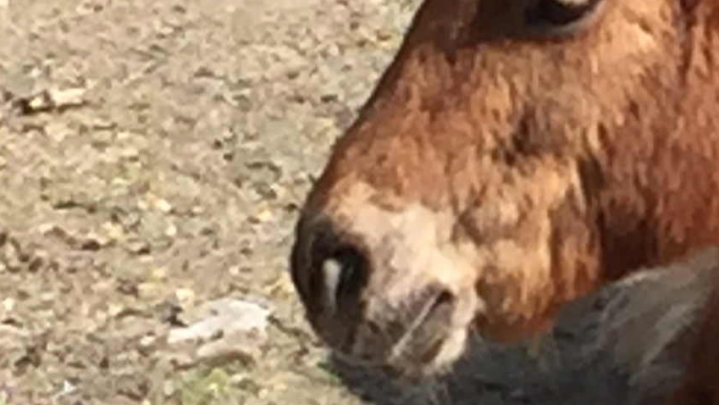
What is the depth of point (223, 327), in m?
6.23
